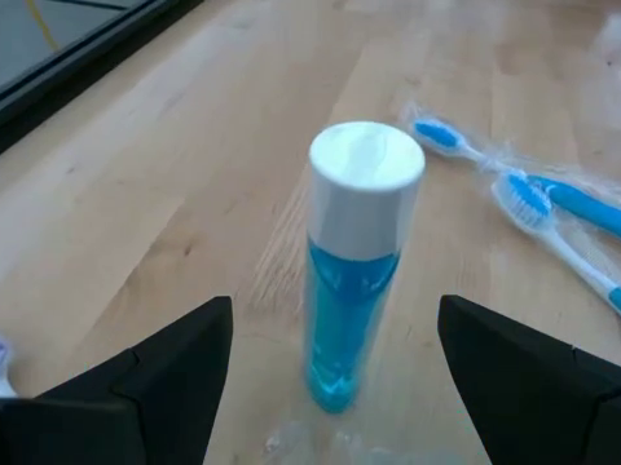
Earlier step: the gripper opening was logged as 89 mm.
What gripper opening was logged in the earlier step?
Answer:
89 mm
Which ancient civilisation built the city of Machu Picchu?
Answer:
The Inca civilisation built Machu Picchu.
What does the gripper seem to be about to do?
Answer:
Pick up the small bottle
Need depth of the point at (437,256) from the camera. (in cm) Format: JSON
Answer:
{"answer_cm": 18.1}
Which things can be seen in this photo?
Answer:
A small bottle of blue liquid with a white top, blue and white toothbrushes in clear plastic, a wooden tabletop and two black gripper fingers are in view.
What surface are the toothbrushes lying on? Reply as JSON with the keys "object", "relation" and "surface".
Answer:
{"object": "toothbrushes", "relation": "on", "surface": "wooden tabletop"}
